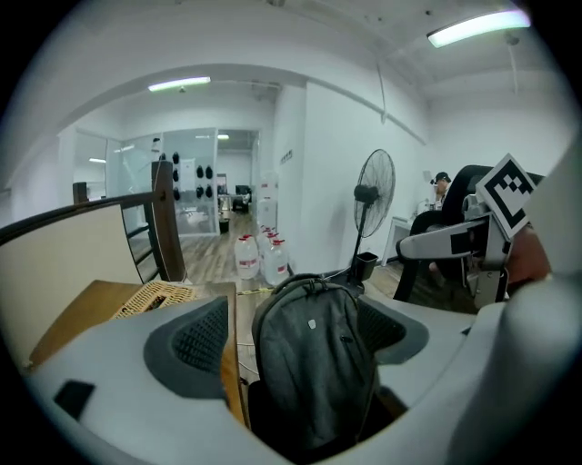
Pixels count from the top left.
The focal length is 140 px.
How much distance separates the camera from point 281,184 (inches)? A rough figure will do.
Close to 78 inches.

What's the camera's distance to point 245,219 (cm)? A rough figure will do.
It's about 474 centimeters away.

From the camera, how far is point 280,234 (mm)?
About 2174 millimeters.

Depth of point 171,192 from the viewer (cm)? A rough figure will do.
96 centimeters.

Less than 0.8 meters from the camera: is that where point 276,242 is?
No

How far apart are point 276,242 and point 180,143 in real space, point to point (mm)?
I get 3027 millimeters.

